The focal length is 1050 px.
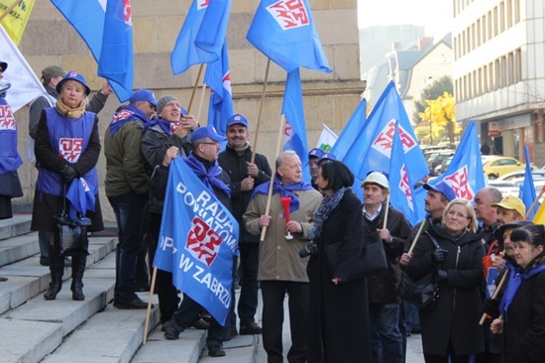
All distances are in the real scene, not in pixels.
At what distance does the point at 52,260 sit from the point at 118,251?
2.20 feet

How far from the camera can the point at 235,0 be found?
15.4 meters

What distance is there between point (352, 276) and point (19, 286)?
2.62 metres

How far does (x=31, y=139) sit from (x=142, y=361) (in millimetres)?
3331

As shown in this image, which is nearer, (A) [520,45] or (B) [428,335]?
(B) [428,335]

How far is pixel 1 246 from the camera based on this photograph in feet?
35.2

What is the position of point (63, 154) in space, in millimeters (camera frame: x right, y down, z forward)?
(-1687, -221, 8511)

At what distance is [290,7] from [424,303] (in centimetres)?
334

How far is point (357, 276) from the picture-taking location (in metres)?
7.95

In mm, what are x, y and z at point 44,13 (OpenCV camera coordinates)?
(-3348, -2462, 15455)

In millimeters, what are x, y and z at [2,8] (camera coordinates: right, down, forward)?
(-2568, -1645, 10022)

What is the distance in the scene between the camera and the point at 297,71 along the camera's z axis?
976cm

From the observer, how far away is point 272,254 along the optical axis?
8601mm

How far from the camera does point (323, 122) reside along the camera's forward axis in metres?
15.5

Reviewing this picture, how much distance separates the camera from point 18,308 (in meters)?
7.97

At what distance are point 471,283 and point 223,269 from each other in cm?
209

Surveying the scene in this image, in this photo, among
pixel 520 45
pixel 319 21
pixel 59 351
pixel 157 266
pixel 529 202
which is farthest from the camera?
pixel 520 45

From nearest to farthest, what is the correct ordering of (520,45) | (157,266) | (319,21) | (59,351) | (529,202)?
(59,351) → (157,266) → (529,202) → (319,21) → (520,45)

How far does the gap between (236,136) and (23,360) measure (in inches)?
147

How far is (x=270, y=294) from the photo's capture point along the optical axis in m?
8.58

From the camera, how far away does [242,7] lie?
15408 mm

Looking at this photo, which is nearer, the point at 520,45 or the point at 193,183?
the point at 193,183

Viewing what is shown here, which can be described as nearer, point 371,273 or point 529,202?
point 371,273
